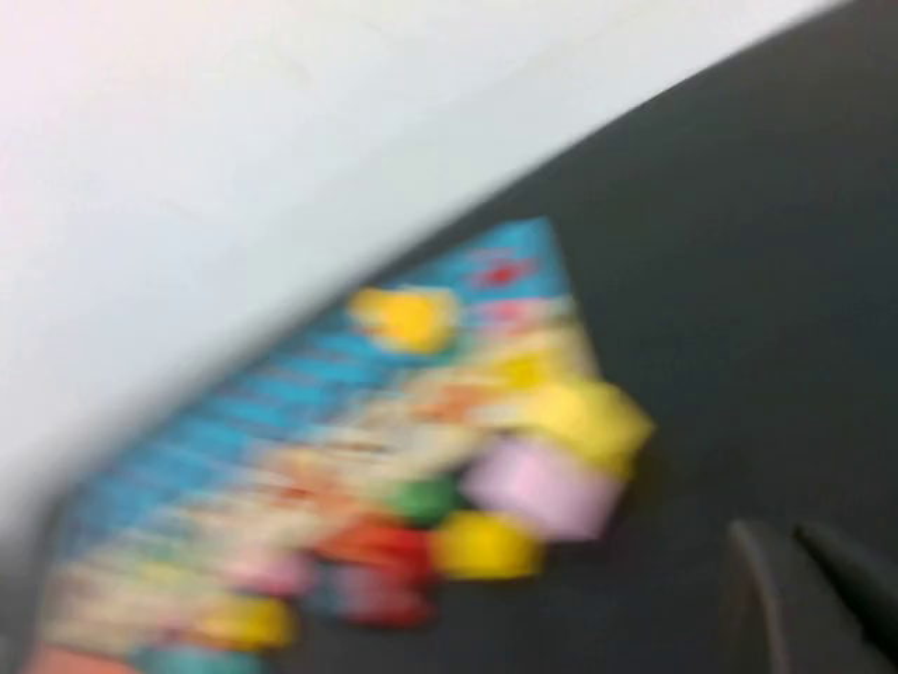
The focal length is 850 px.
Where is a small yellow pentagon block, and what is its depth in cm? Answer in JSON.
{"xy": [479, 546], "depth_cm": 42.8}
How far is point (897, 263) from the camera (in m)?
0.39
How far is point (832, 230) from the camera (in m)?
0.42
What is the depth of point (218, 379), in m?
0.70
